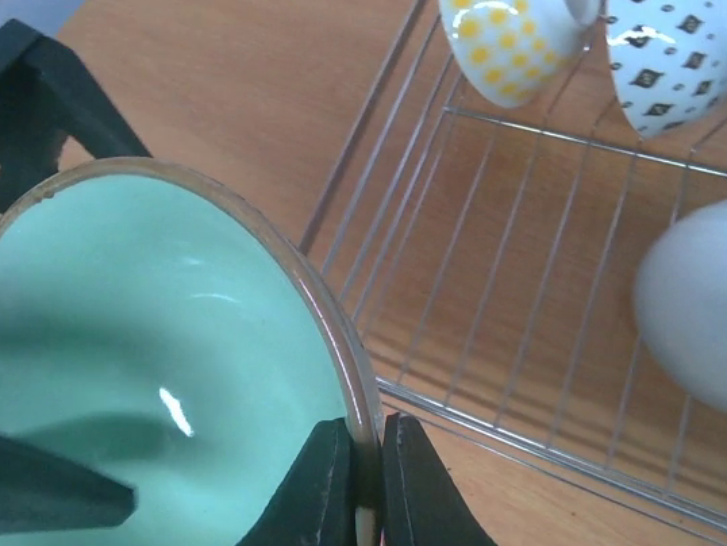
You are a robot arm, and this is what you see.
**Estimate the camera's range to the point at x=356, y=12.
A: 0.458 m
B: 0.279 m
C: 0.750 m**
A: 0.458 m

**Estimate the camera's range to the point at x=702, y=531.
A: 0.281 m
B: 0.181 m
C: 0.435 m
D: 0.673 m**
A: 0.281 m

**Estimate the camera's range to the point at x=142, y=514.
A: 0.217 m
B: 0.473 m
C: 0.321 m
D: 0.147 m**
D: 0.147 m

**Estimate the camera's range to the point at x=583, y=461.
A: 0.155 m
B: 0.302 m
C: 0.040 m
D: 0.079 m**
B: 0.302 m

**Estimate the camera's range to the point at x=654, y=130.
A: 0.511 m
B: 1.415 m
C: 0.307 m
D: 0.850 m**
C: 0.307 m

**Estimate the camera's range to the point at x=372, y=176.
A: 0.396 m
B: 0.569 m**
A: 0.396 m

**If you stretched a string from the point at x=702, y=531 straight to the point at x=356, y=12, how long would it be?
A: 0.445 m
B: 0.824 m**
A: 0.445 m

